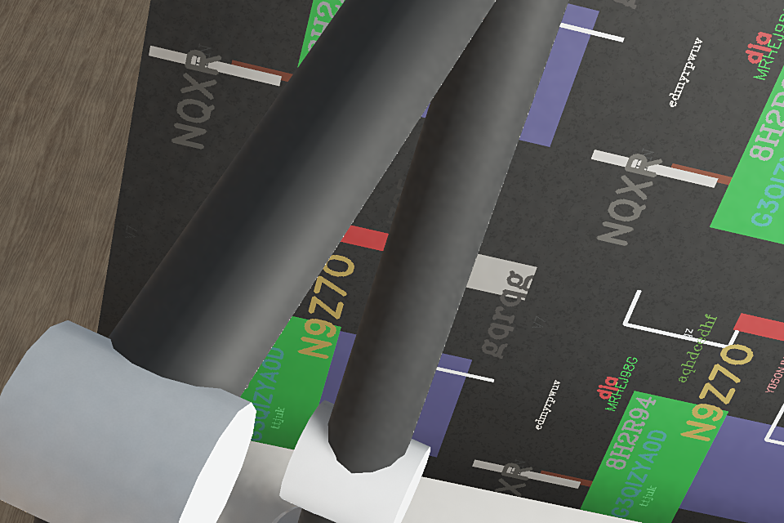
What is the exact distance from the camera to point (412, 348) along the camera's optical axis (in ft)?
3.04

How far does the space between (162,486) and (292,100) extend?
17.0cm

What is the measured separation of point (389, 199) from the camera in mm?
1160

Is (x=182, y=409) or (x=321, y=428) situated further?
(x=321, y=428)

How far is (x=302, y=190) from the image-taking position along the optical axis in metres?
0.60

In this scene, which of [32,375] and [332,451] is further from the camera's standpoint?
[332,451]

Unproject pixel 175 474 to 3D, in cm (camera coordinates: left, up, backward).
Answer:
(7.5, -7.4, -53.3)

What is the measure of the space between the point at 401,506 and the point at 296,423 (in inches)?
13.10

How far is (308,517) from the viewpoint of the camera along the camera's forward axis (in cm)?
102.6

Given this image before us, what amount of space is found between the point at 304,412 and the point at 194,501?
0.76m

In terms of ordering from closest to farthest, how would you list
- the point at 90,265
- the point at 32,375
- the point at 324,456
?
1. the point at 32,375
2. the point at 324,456
3. the point at 90,265

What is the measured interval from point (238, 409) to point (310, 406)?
2.433 feet

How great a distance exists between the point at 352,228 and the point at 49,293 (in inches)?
58.24

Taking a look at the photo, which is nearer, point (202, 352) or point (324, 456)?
point (202, 352)

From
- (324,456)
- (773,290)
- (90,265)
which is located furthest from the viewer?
(90,265)

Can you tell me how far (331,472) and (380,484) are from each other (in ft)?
0.11

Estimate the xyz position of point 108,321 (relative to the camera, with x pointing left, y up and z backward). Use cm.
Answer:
(23.1, -4.9, -124.8)

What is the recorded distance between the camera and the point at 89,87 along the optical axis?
3.05m

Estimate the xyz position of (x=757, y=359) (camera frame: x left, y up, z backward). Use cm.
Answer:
(-29.4, -7.9, -123.6)

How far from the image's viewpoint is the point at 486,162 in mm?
857

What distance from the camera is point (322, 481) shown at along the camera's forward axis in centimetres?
98.6

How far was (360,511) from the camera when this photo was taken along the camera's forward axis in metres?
0.98

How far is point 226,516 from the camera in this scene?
1113mm
